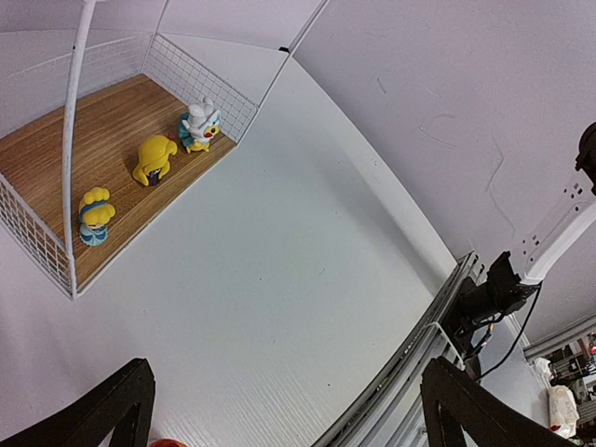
how much do i slide the jaws over and up or down so they're lined up on the toy at (155, 148)
Give it in centimetres.
Answer: left 12.8 cm and up 2.8 cm
How far is it, along the gripper's heading, from the fingertips to the toy at (155, 148)? Give it in centimetres.
Answer: approx. 22.2 cm
